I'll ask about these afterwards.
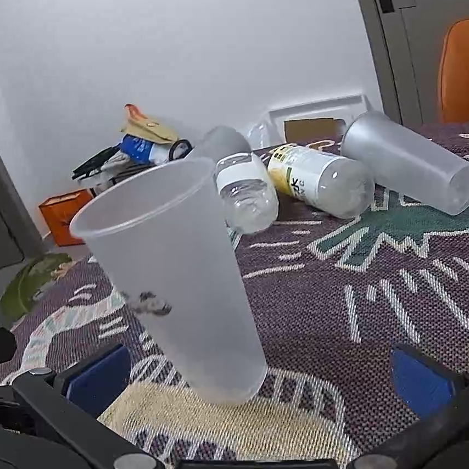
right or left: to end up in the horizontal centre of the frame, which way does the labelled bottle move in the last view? left
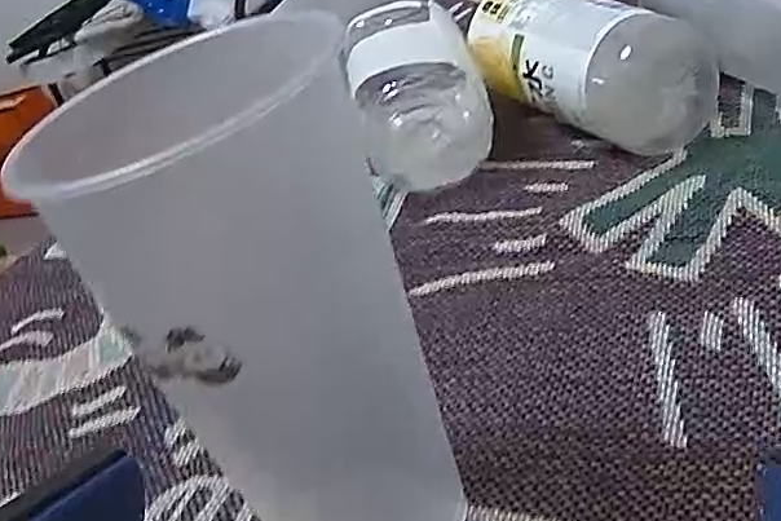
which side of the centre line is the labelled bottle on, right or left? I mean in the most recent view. right
